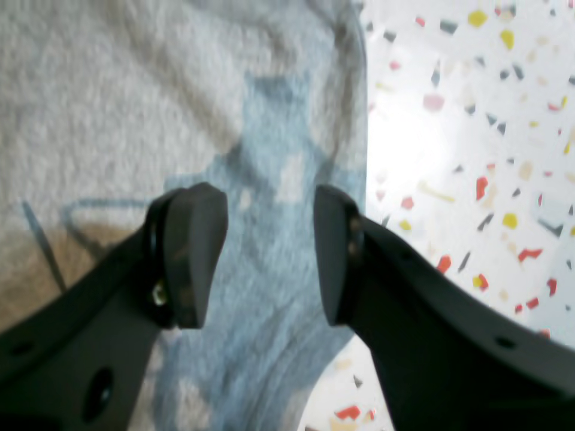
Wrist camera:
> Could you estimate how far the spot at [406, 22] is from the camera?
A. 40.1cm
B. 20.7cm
B. 20.7cm
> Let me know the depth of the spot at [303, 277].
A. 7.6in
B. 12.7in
A. 7.6in
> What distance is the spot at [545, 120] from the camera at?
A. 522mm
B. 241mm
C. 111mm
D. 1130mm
B. 241mm
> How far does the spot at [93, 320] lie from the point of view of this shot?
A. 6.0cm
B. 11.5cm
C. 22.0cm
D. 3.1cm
A. 6.0cm
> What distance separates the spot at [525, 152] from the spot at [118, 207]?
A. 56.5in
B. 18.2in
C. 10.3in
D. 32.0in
C. 10.3in
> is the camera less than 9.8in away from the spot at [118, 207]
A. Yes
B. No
A. Yes
